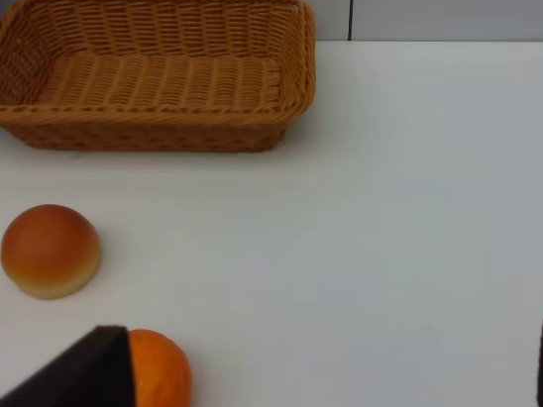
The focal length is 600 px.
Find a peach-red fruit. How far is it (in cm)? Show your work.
Pixel: (50, 251)
Edge pixels: (17, 215), (83, 287)
Apparent size = sqrt((83 - 17)**2 + (287 - 215)**2) = 98 px
True size ~ 6.8 cm
Distance from the camera = focal length * true size / apparent size = 600 * 6.8 / 98 = 41.6 cm
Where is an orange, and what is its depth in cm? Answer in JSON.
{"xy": [160, 382], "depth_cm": 34.3}
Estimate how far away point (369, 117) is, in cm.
60.0
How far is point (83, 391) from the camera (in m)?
0.098
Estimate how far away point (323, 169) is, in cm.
54.6
